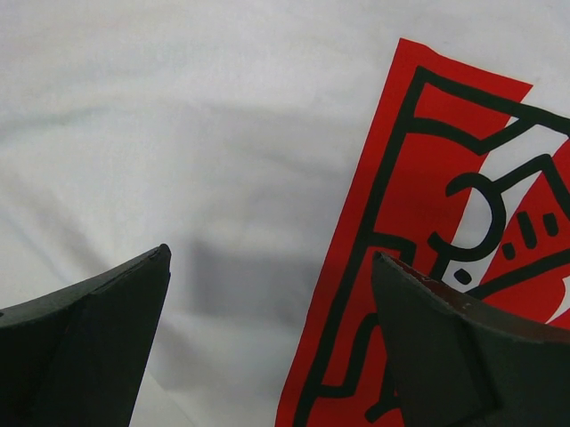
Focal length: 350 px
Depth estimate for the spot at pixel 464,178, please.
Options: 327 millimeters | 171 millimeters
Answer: 171 millimeters
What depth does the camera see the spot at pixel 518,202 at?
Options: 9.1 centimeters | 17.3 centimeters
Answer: 17.3 centimeters
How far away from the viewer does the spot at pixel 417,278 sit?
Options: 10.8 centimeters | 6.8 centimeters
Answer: 10.8 centimeters
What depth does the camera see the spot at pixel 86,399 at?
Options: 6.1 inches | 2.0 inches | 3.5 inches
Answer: 3.5 inches
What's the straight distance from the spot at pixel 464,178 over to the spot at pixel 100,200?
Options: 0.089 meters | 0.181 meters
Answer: 0.181 meters
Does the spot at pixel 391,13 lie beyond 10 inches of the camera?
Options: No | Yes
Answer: No
